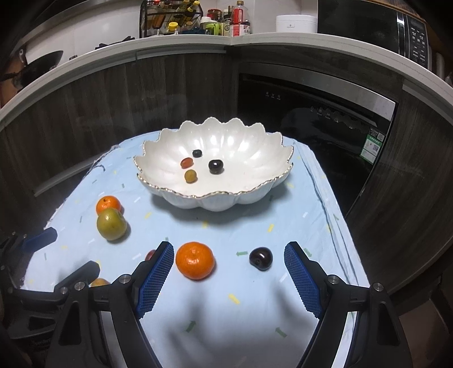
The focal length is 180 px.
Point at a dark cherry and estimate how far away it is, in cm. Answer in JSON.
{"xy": [260, 258], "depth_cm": 19.1}
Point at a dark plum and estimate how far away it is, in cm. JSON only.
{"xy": [215, 166], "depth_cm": 32.4}
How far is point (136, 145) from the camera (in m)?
0.445
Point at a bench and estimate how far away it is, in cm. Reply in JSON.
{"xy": [255, 306], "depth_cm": 16.3}
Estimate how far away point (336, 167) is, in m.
0.427
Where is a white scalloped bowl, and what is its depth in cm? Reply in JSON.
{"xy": [215, 181], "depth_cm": 31.8}
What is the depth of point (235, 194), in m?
0.211
